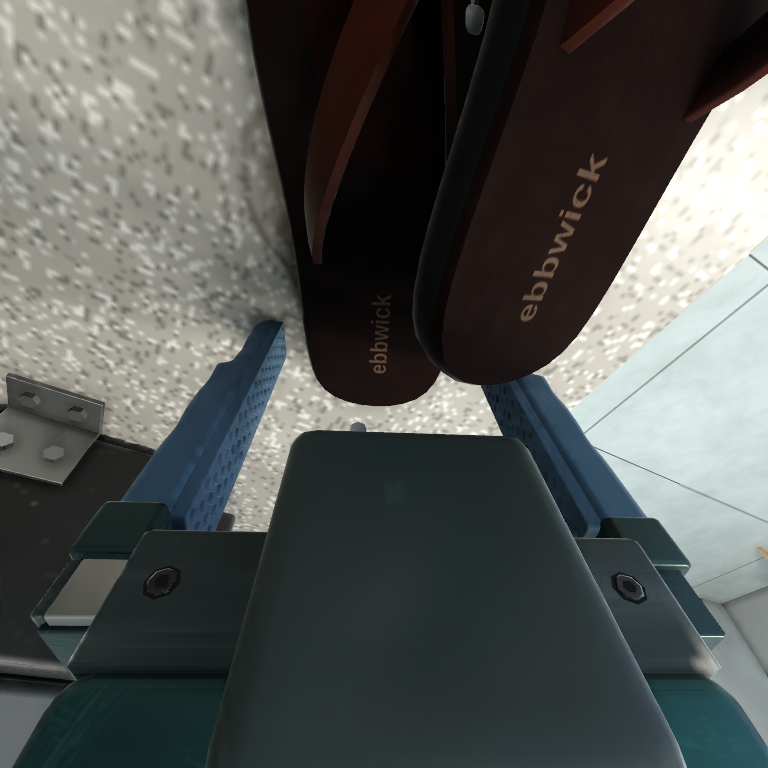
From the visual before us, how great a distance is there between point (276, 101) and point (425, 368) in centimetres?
10.2

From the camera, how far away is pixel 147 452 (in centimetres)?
21.5

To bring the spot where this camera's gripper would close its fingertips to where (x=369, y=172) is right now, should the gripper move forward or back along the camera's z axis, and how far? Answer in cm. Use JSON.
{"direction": "back", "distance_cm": 5.1}

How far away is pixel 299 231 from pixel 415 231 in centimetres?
3.8

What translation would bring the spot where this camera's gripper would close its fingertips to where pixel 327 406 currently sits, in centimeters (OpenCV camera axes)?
(-2.7, 2.9, 2.7)

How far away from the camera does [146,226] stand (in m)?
0.14

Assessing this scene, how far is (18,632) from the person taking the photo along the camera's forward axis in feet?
0.46

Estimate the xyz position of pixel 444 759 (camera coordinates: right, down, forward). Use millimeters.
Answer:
(4, 23, 24)

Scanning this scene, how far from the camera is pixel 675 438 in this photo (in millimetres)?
1513

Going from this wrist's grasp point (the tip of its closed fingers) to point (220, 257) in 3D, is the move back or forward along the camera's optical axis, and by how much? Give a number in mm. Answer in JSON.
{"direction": "back", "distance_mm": 22}

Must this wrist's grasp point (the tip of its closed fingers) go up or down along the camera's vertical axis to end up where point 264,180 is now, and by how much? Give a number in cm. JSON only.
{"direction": "up", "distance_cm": 5.0}

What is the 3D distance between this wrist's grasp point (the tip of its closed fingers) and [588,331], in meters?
0.09

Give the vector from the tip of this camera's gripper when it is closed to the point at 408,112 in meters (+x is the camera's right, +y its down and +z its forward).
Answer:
(0.008, -0.057, -0.061)

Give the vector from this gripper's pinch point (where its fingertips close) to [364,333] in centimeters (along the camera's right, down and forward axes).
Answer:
(-0.6, -0.2, -1.5)

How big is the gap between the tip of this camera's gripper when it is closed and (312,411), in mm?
55

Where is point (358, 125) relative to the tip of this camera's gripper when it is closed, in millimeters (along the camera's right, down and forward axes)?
(-4, -39, -83)

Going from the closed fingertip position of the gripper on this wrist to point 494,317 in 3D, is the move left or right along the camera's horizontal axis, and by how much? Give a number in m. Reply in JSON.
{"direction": "right", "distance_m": 0.027}

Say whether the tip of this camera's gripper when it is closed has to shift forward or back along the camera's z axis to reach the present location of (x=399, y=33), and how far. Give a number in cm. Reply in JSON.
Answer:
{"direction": "back", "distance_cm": 9.1}

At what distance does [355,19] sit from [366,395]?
0.402ft

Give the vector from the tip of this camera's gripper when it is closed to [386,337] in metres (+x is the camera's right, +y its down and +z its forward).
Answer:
(0.002, -0.001, -0.014)
